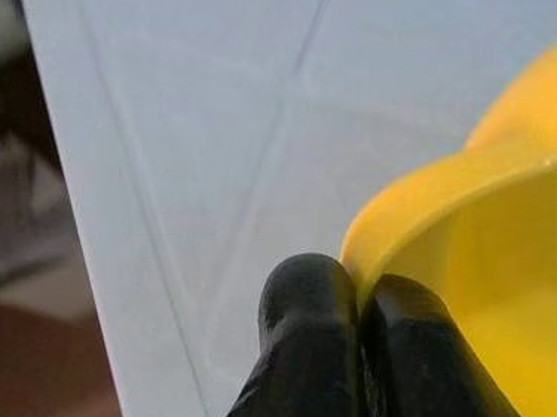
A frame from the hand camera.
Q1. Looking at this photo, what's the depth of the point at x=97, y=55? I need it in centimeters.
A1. 28.5 centimeters, roughly.

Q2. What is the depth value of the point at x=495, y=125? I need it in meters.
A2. 0.110 meters from the camera.

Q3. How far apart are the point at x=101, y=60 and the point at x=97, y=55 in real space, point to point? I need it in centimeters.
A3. Roughly 0.4 centimeters in a straight line.

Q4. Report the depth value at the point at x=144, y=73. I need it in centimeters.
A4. Depth: 27.1 centimeters.

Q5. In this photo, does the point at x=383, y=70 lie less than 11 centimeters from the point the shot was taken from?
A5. no

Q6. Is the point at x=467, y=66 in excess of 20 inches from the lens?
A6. no

